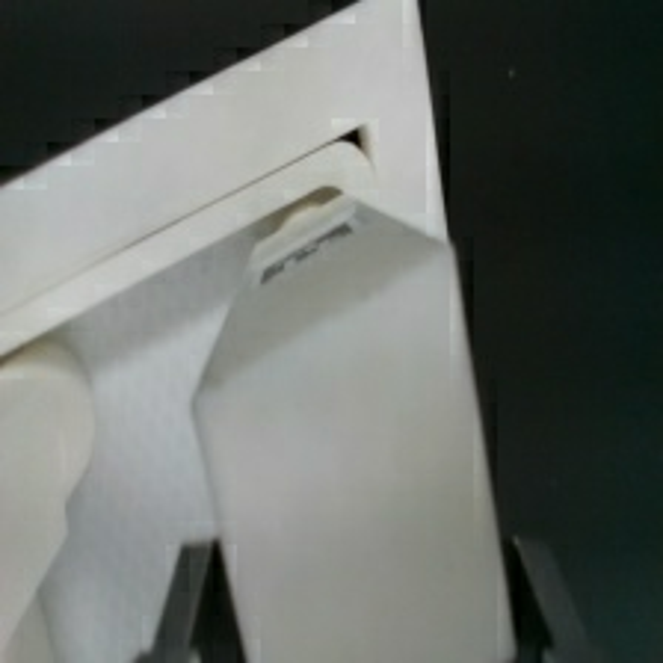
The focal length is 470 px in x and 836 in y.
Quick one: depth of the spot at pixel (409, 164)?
The camera is 6.0 inches from the spot at pixel (409, 164).
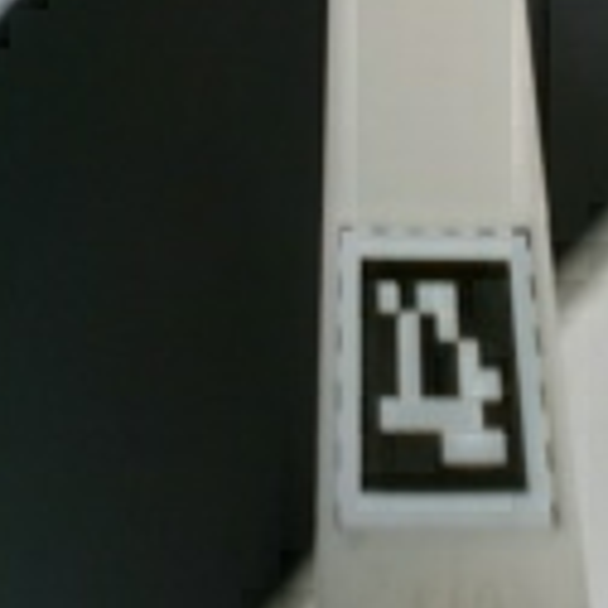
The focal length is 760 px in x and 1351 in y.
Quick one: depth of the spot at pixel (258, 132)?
The camera is 9.5 inches from the spot at pixel (258, 132).
